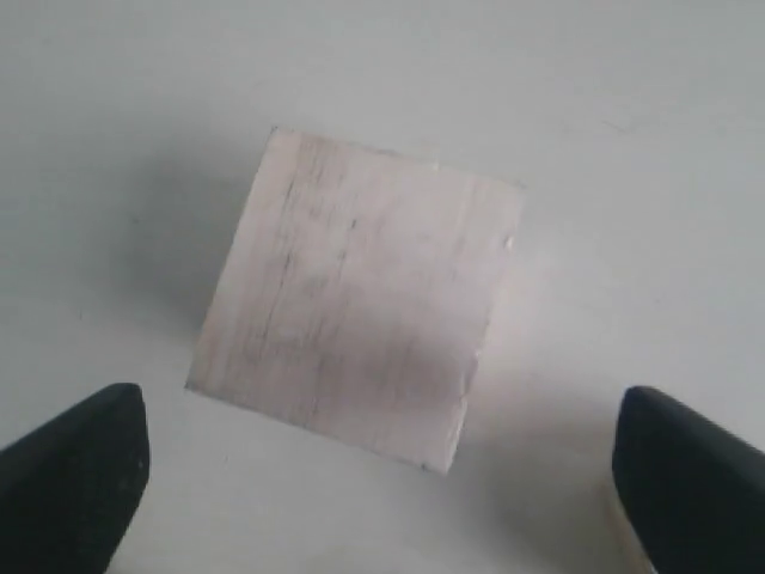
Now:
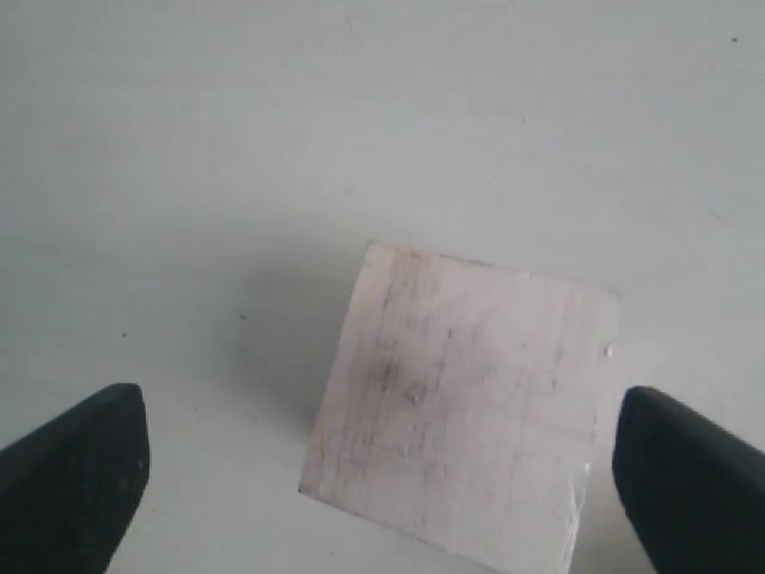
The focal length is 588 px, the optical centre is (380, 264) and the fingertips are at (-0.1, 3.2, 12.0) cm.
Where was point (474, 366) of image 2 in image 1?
[377, 257]
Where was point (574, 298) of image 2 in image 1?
[479, 189]
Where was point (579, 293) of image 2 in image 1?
[484, 185]
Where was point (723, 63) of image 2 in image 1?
out of view
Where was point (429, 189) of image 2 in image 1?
[342, 91]
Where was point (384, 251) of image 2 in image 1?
[290, 136]
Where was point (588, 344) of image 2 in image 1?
[489, 235]
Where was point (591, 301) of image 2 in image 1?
[495, 193]
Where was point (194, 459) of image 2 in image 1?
[79, 372]
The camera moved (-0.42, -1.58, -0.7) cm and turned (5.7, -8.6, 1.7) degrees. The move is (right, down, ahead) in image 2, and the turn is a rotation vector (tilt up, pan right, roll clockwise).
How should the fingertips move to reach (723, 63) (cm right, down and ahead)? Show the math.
Match in image 1: out of view, so can't triangulate
Depth ≈ 24.8 cm
Right of the camera ≈ 14.3 cm
Down from the camera ≈ -8.4 cm
Offset = (right, down, depth) - fingertips = (14.3, -8.4, 24.8) - (-0.1, 3.2, 12.0) = (14.4, -11.6, 12.8) cm
Between the fingers? no
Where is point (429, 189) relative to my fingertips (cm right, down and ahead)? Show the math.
Match in image 1: (342, 91)
Lens distortion: small
Corrected for the turn = (342, 91) rotated by (-5.7, 8.6, -1.7) degrees = (426, 153)
Shift in y = 153 - 189 = -36 px
Pixels from centre = 153 - 264 = -111 px
Depth = (focal length · move down - pixels from centre · move ahead) / shift = (588 · (-1.58) - (-111) · (-0.7)) / (-36) = (-929.04 - 77.7) / (-36) = -1006.74 / (-36) = 28.0 cm
Right of the camera = (x - centre x) · depth / focal length = (429 - 380) · 28.0 / 588 = 2.3 cm
Down from the camera = (y - centre y) · depth / focal length = (189 - 264) · 28.0 / 588 = -3.6 cm
Offset = (right, down, depth) - fingertips = (2.3, -3.6, 28.0) - (-0.1, 3.2, 12.0) = (2.4, -6.8, 16.0) cm
Between the fingers? no
